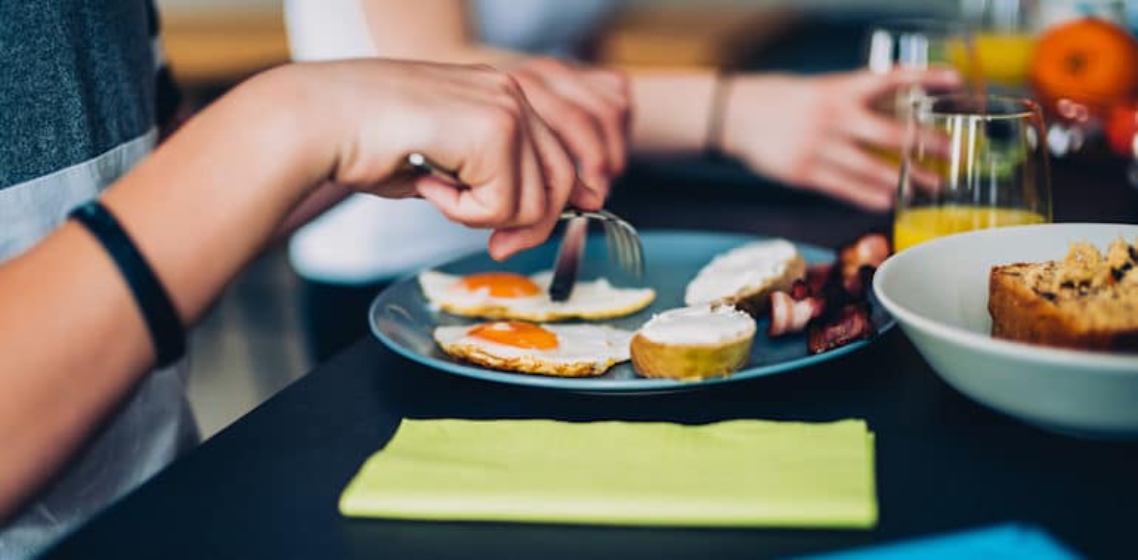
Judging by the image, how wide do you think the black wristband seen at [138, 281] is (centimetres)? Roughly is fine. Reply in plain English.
The estimated width of the black wristband seen at [138, 281] is 1 centimetre.
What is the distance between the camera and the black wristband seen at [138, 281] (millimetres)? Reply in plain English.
The estimated depth of the black wristband seen at [138, 281] from the camera is 684 millimetres.
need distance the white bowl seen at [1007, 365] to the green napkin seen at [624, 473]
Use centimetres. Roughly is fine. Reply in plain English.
distance from the white bowl seen at [1007, 365] to the green napkin seen at [624, 473] is roughly 16 centimetres
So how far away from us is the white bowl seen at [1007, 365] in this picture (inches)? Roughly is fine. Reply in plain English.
The camera is separated from the white bowl seen at [1007, 365] by 26 inches.
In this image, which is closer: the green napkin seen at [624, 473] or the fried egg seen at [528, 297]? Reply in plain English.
For the green napkin seen at [624, 473] versus the fried egg seen at [528, 297], closer to the camera is the green napkin.
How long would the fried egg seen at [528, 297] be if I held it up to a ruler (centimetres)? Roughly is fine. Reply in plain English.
Tip to tip, the fried egg seen at [528, 297] measures about 12 centimetres.
